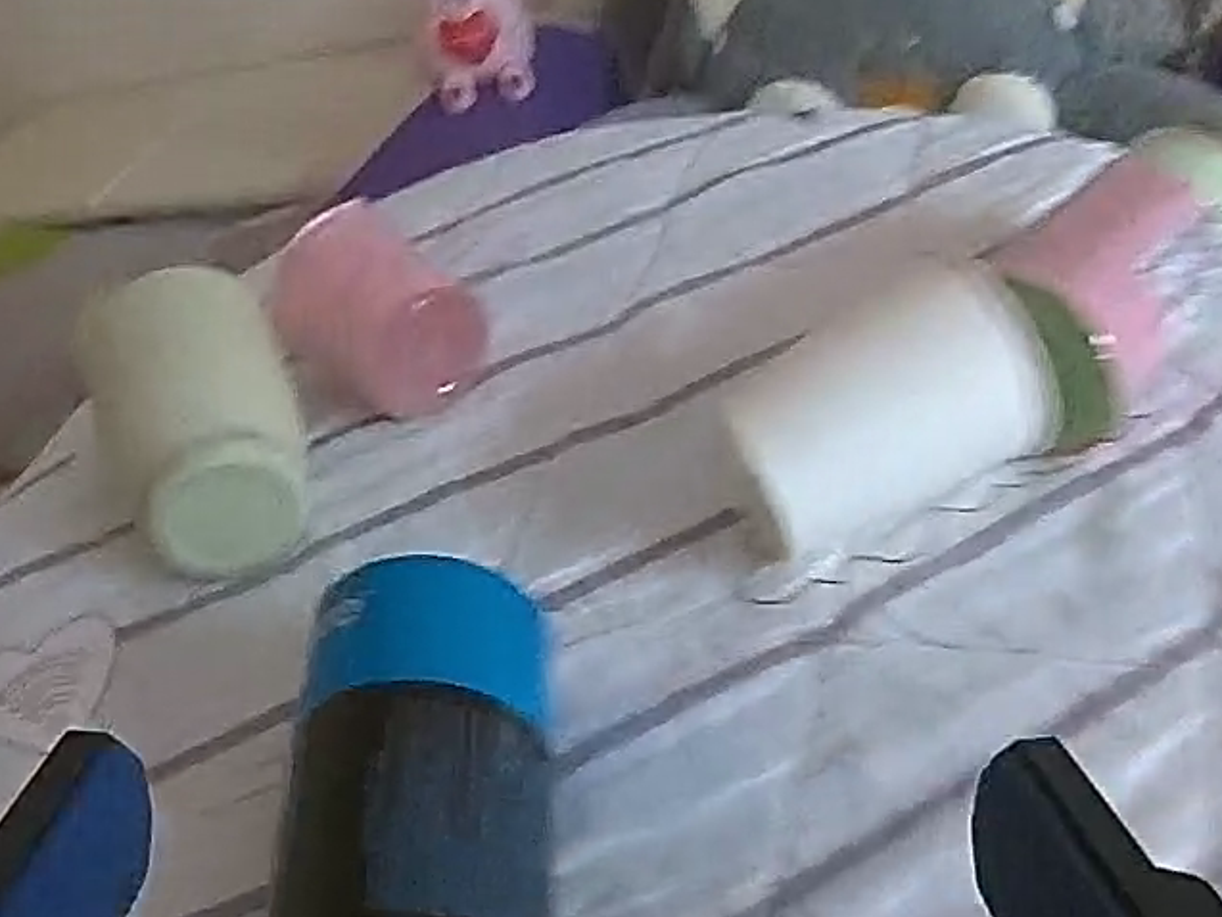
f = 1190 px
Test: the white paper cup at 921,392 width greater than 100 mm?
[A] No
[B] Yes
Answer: A
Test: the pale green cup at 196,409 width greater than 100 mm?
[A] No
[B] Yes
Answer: A
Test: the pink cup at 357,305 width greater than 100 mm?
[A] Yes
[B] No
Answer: B
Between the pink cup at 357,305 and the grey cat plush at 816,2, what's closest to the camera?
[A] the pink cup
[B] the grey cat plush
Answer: A
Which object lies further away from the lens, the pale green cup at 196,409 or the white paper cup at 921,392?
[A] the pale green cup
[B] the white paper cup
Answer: A
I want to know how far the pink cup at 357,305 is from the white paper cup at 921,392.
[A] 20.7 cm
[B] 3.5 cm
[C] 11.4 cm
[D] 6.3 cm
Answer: A
